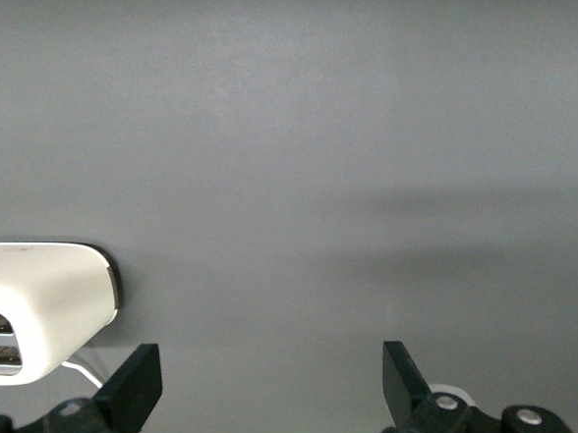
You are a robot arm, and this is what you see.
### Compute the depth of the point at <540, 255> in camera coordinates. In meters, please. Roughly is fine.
0.49

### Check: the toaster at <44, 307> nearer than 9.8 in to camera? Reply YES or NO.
NO

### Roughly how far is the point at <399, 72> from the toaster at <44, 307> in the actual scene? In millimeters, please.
504

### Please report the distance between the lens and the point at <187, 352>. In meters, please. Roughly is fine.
0.60

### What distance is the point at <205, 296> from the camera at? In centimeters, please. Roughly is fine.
57

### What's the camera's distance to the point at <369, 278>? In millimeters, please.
527

